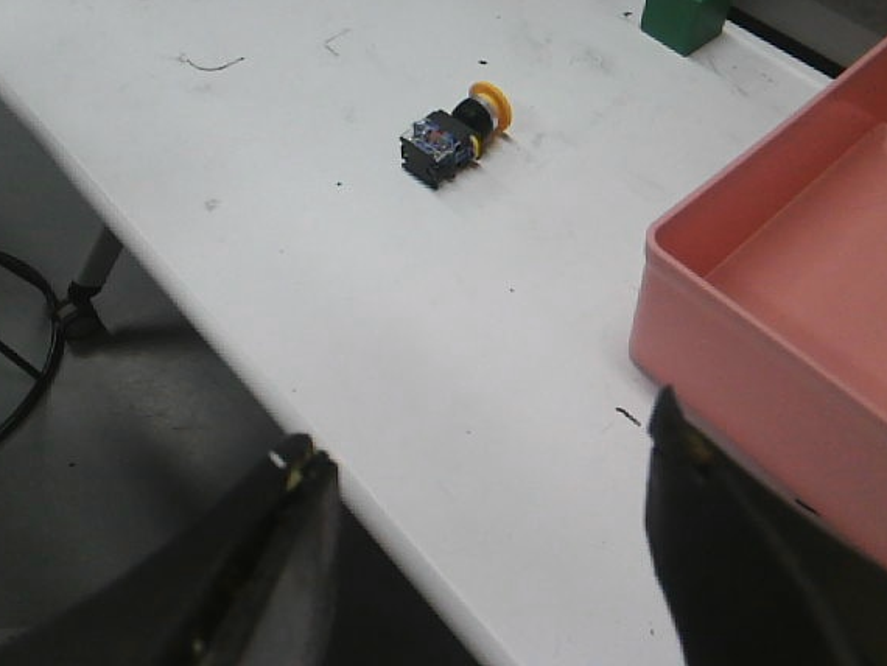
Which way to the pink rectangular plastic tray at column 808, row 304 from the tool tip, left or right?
The side of the gripper that the pink rectangular plastic tray at column 808, row 304 is on is the right.
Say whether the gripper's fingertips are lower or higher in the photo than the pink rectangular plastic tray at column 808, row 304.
The gripper's fingertips are lower in the photo.
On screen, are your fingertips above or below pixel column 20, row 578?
The fingertips appear above pixel column 20, row 578 in the image.
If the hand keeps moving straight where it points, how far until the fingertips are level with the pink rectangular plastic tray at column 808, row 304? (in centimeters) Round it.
Looking down the gripper's axis, the fingertips are behind the pink rectangular plastic tray at column 808, row 304 by 33 centimeters.
